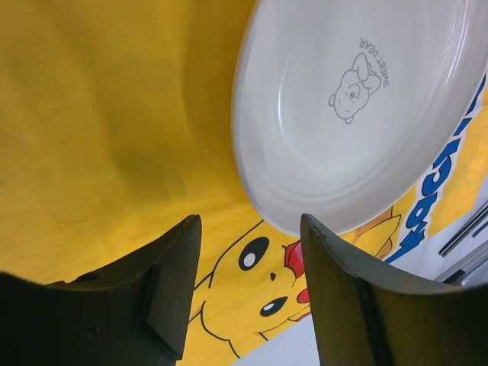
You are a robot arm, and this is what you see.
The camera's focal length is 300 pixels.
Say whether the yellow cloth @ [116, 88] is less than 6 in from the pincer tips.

Yes.

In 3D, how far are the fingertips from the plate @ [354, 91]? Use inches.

4.2

